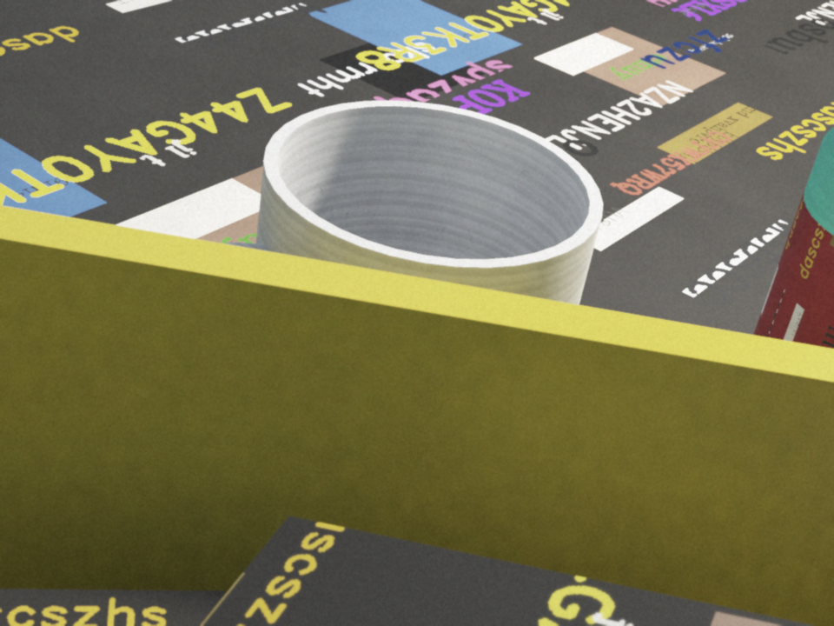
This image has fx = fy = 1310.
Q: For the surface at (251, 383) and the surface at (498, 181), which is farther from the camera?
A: surface at (498, 181)
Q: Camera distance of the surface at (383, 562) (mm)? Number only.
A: 202
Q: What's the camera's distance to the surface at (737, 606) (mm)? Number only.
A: 256
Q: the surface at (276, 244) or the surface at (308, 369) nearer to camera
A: surface at (308, 369)
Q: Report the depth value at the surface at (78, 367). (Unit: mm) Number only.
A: 238
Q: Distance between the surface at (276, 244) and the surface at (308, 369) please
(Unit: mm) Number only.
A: 63
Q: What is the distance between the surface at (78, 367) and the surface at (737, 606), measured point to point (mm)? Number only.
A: 134
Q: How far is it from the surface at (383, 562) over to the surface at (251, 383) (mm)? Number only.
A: 50
